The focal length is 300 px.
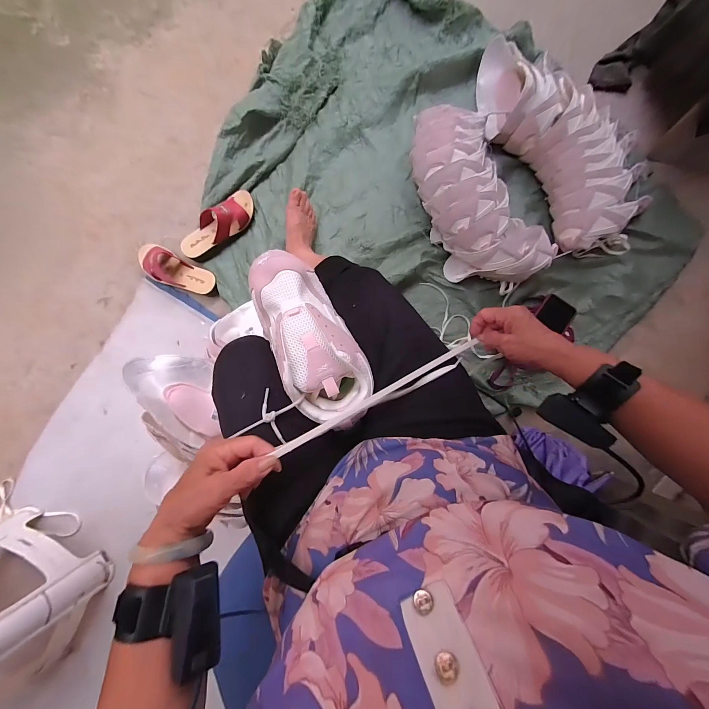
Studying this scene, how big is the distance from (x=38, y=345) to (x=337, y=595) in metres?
1.00

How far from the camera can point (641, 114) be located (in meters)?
0.80

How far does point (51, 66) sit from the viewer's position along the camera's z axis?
2.963 ft

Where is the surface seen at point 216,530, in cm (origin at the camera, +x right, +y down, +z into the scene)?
(-27.0, 34.5, 59.0)

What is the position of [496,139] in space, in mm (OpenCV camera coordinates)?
(361, -547, 764)

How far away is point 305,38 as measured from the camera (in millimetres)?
802

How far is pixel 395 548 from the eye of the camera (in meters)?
0.23

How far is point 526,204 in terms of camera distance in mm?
777

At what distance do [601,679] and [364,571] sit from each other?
0.450 ft

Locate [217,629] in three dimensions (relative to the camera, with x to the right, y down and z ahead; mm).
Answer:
(-108, 218, 238)

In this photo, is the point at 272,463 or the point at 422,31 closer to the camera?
the point at 272,463

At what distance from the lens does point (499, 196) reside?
0.67m

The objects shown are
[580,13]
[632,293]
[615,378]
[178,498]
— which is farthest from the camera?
[580,13]

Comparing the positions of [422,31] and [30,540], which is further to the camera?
[422,31]

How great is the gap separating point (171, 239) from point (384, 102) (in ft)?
2.23

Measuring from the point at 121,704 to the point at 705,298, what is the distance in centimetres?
127.3

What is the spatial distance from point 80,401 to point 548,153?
4.347ft

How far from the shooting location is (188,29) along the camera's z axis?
871mm

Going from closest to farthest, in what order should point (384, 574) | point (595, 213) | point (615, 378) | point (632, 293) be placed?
1. point (384, 574)
2. point (615, 378)
3. point (595, 213)
4. point (632, 293)

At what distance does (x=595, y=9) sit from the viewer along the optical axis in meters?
0.87

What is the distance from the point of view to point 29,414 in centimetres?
77.3

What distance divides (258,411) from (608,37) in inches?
53.03

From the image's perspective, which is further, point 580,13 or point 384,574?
point 580,13
